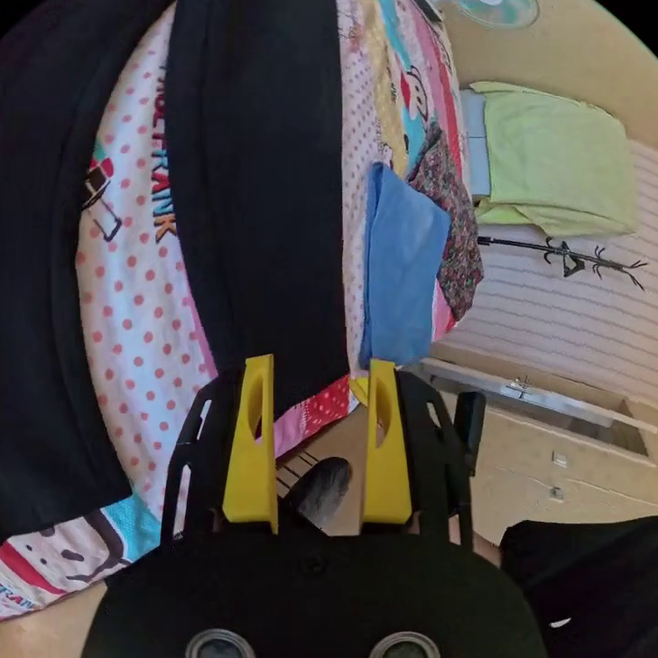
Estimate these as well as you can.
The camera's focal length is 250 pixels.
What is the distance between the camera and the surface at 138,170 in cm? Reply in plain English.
15.9 cm from the camera.
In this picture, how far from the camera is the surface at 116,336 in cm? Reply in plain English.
Estimated at 16.8 cm.
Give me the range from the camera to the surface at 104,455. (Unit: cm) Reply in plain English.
It's roughly 14.5 cm from the lens.
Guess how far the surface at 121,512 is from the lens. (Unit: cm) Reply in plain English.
I'd say 15.0 cm.
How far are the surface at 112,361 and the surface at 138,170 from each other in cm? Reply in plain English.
Estimated: 16.6 cm.
